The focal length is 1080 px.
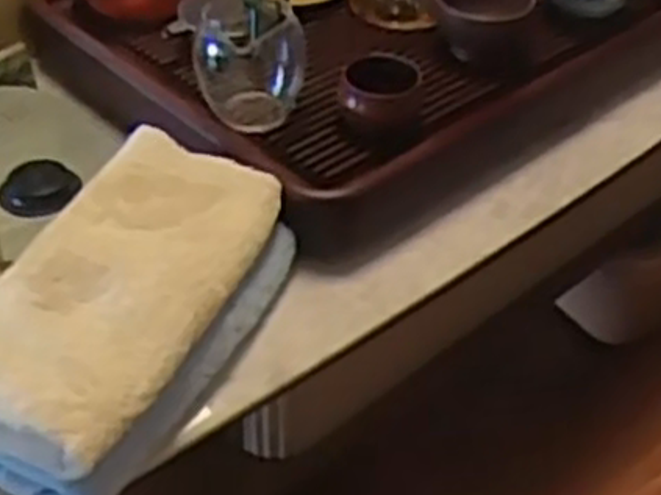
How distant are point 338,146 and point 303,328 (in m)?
0.155

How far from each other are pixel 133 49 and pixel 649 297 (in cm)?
62.2

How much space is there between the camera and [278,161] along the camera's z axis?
0.789m

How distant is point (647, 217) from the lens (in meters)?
1.141

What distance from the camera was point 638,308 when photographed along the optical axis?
1.180 metres

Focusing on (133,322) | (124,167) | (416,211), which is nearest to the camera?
(133,322)

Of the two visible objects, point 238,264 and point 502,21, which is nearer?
point 238,264

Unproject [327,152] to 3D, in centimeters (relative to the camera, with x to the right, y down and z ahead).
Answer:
(-0.2, -7.2, 81.0)

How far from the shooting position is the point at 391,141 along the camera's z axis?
0.826 metres

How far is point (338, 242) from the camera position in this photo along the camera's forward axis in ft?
2.544

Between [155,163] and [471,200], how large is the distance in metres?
0.250

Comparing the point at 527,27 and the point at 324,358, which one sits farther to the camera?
the point at 527,27

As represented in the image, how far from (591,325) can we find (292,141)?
495 millimetres

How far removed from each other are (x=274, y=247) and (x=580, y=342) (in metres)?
0.561

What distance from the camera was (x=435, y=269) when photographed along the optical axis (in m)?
0.795

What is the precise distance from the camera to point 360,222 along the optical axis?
2.538 ft

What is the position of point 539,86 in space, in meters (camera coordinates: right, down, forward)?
(0.177, -0.136, 0.891)

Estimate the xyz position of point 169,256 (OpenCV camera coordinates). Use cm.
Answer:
(-9.6, 0.4, 67.4)

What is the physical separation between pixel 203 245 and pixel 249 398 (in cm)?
10.3

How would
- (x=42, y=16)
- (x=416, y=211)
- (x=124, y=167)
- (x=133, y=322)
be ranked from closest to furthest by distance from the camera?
(x=133, y=322)
(x=124, y=167)
(x=416, y=211)
(x=42, y=16)

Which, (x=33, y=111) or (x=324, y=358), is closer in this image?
(x=324, y=358)

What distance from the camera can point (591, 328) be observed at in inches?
46.13

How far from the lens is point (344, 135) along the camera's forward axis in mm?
826
